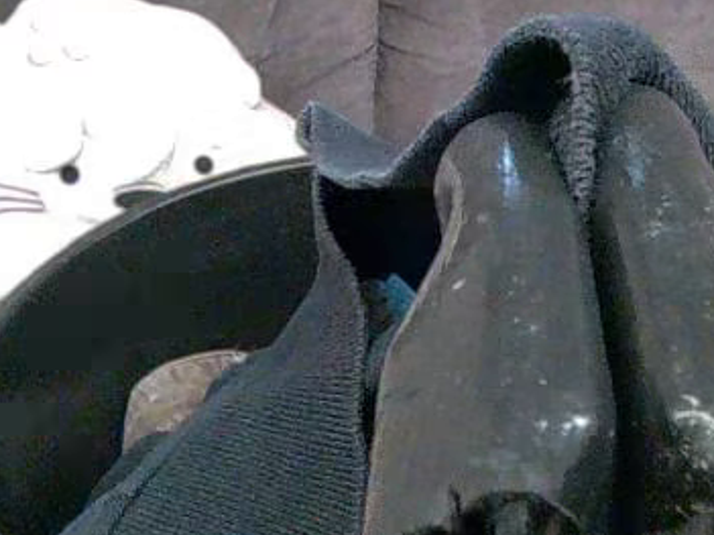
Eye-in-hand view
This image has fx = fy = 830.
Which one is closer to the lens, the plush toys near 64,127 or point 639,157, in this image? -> Point 639,157.
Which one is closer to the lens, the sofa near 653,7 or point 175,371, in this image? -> Point 175,371.
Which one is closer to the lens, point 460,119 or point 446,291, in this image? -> Point 446,291.
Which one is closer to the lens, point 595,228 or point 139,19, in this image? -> Point 595,228.
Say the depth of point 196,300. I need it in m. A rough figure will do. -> 0.48 meters.
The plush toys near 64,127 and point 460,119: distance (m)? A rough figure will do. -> 0.74 meters.
